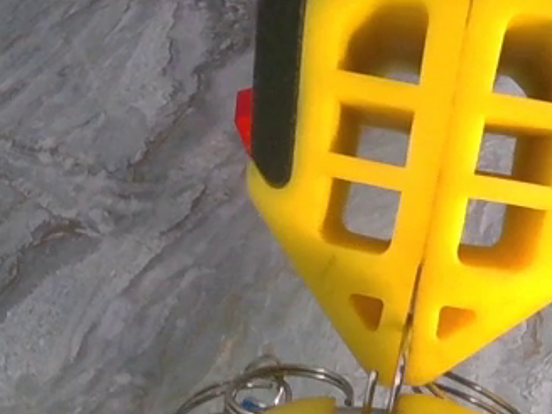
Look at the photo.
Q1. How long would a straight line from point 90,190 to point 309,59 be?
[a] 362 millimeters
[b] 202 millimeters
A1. a

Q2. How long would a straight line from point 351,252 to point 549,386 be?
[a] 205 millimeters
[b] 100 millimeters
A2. a

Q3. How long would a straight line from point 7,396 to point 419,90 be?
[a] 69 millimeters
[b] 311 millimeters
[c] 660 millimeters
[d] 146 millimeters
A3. b

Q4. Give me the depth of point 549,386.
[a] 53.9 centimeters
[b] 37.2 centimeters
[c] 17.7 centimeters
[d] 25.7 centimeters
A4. d

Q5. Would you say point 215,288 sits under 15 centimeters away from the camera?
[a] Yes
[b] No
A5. b

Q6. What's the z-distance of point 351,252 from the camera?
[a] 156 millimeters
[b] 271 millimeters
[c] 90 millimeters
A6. c

